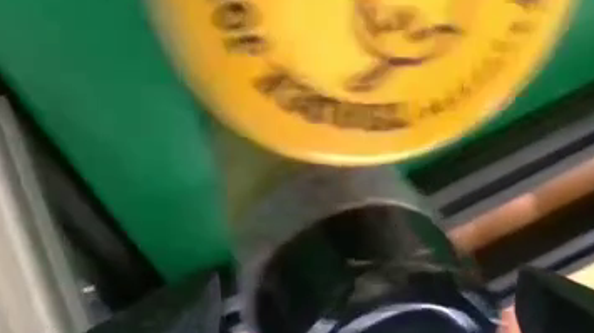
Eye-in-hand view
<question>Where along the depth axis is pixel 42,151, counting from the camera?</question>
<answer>Around 16.7 cm.</answer>
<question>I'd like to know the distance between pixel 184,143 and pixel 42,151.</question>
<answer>Straight line: 4.3 cm.</answer>
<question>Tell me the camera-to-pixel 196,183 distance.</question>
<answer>Roughly 19.1 cm from the viewpoint.</answer>
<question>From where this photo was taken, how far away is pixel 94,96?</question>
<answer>About 17.0 cm from the camera.</answer>
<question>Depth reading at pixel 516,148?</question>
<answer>It's 19.9 cm away.</answer>
